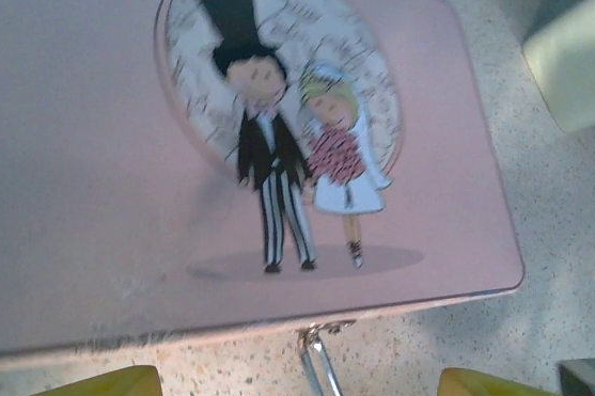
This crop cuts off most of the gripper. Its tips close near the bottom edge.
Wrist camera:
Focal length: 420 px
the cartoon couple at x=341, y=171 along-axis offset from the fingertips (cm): 10
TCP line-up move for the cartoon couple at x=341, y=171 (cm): 2 right, then 2 up
